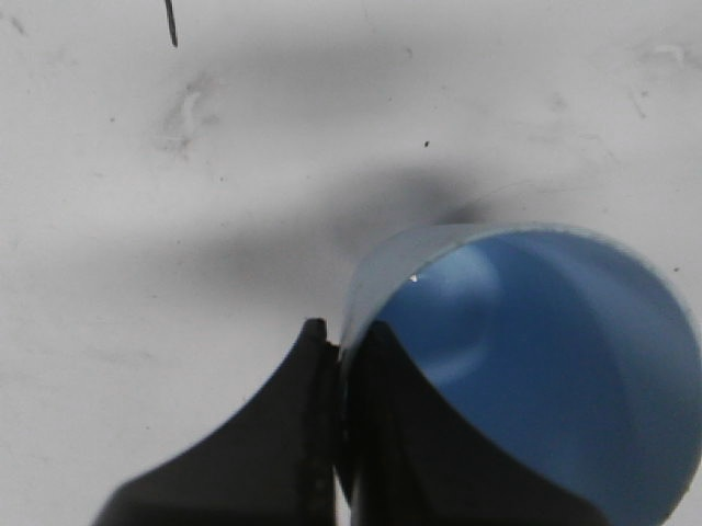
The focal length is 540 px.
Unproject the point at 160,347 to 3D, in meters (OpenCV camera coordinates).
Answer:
(-0.072, 0.041, 0.205)

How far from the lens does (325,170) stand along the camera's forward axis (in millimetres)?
195

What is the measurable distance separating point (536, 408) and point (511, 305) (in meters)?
0.037

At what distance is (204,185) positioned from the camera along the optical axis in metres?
0.194

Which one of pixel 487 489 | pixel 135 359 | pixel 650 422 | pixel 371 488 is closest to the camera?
pixel 487 489

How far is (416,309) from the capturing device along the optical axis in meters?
0.199

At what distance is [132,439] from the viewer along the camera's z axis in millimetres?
211

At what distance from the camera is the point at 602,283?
0.171m

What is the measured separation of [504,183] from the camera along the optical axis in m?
0.200

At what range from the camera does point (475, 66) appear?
191 millimetres

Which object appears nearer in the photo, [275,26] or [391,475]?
[391,475]

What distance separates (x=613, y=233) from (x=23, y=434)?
238 mm

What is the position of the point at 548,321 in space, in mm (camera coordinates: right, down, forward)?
(64, 27, 177)

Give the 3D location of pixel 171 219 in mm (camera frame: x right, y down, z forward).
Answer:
(-65, -7, 196)

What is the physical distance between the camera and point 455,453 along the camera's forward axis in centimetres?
7.2

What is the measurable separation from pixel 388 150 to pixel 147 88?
8.7 centimetres

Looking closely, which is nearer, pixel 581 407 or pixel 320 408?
pixel 320 408

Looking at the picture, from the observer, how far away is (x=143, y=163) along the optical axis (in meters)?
0.191

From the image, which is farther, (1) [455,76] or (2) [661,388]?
(1) [455,76]

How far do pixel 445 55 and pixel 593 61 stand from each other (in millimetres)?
53

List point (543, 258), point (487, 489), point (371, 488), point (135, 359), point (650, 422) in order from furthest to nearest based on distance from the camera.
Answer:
1. point (135, 359)
2. point (543, 258)
3. point (650, 422)
4. point (371, 488)
5. point (487, 489)

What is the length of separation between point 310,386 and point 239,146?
12.0 cm

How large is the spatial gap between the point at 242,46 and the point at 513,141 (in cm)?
10.2
